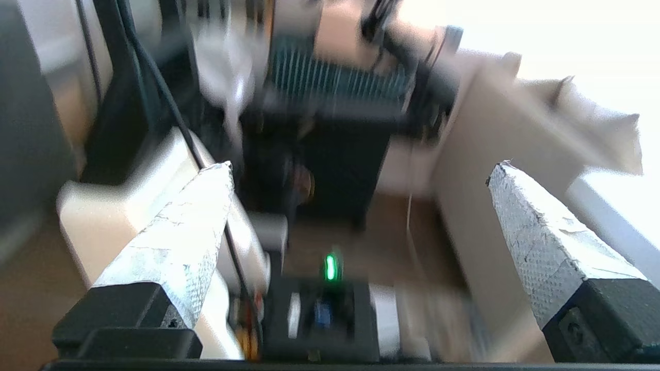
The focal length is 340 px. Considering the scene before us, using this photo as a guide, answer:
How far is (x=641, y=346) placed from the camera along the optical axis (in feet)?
0.21

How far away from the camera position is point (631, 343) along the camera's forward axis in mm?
65

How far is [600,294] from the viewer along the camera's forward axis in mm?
73

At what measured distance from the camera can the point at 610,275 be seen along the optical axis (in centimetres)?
7.7

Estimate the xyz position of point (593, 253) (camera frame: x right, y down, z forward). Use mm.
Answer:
(65, 17, 83)

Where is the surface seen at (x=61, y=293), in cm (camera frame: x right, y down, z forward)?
(-79.4, 31.1, 97.4)

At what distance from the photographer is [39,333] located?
874 millimetres

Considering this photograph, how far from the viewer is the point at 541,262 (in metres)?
0.09

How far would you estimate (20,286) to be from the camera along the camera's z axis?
963mm

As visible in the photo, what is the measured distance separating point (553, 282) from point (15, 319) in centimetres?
125.2

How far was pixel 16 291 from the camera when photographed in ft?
3.12

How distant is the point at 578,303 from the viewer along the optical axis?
78 mm

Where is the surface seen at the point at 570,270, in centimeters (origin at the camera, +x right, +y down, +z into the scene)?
(5.8, 2.0, 8.1)
